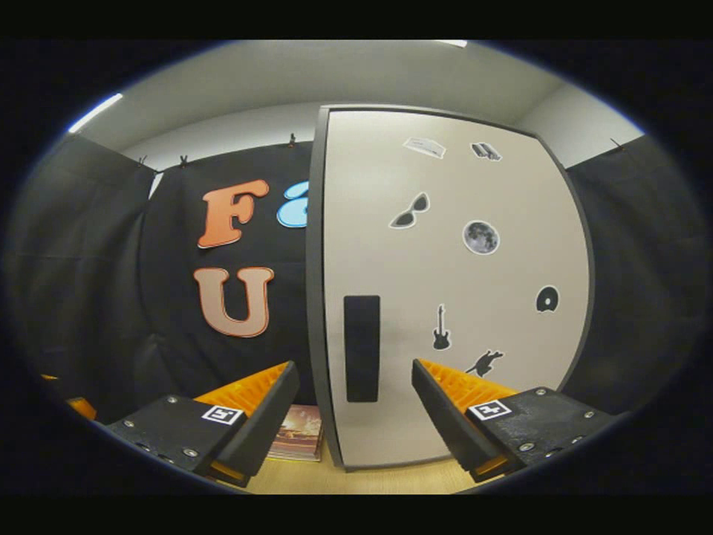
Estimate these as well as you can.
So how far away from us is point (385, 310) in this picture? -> approx. 233 mm
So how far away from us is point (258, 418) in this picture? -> approx. 69 mm
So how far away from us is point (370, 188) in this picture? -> approx. 248 mm
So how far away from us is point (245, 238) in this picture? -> approx. 784 mm
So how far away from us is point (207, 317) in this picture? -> approx. 784 mm
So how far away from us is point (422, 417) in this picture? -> approx. 232 mm
